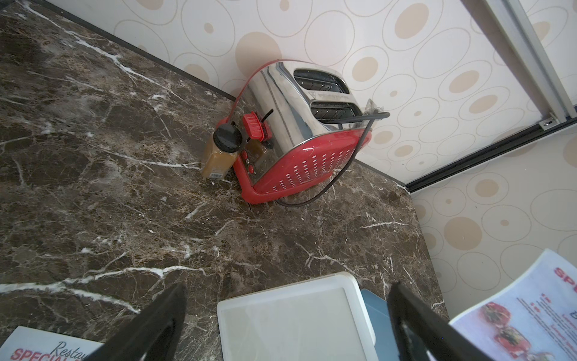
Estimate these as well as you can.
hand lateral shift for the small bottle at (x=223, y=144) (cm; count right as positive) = -9.4
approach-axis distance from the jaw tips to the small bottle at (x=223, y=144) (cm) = 23.2
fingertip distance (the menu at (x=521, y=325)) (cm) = 19.6
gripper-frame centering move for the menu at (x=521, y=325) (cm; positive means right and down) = [+17.9, +7.3]
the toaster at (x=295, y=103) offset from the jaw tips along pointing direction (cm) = 25.4
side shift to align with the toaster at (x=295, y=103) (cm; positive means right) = +1.4
